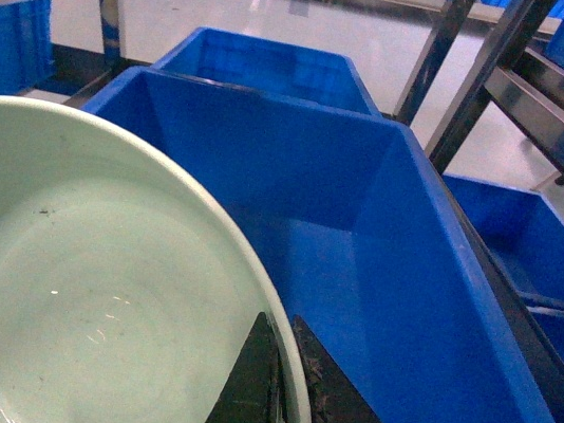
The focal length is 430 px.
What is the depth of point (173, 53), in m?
0.706
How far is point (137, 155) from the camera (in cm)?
8.2
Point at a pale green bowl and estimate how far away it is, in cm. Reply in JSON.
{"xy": [80, 293], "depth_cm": 11.9}
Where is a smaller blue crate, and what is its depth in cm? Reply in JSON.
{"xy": [217, 55], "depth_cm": 89.0}
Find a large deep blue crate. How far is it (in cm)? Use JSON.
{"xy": [339, 259], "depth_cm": 56.6}
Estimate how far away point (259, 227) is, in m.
0.592
